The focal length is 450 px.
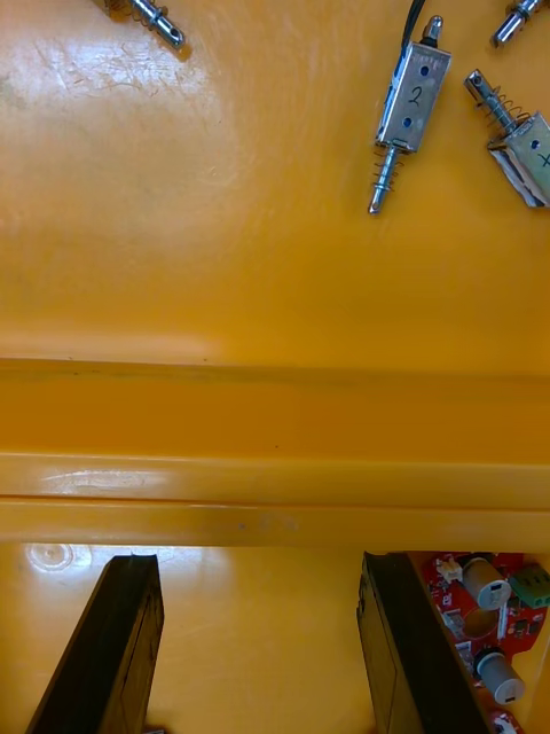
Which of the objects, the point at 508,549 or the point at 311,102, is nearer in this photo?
the point at 508,549

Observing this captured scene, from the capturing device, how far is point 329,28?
0.15 m

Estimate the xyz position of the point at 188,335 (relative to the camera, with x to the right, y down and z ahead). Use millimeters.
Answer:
(-30, -8, 182)

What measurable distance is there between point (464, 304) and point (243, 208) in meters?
0.10

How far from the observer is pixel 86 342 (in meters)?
0.18

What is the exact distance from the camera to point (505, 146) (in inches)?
5.90

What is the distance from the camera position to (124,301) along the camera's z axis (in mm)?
178

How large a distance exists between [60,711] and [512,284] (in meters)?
0.19

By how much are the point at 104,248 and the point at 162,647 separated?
0.652 feet

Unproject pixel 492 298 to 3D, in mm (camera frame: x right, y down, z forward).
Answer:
(91, -23, 179)

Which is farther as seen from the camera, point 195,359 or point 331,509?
point 195,359

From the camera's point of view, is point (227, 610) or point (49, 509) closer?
point (49, 509)

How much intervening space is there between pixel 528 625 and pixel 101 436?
0.758ft

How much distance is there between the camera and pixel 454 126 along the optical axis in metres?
0.16

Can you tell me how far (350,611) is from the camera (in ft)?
0.73

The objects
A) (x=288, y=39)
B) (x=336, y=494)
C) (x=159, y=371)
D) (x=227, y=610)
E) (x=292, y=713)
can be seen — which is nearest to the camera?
(x=336, y=494)

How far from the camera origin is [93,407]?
0.15m

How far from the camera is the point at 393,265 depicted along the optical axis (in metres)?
0.17

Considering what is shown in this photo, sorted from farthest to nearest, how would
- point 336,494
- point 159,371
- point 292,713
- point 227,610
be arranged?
point 292,713 → point 227,610 → point 159,371 → point 336,494

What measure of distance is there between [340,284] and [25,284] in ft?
0.41

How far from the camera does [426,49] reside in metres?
0.14

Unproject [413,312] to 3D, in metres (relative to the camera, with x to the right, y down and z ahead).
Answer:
(0.060, -0.017, 0.180)

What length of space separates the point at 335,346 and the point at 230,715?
0.22 meters
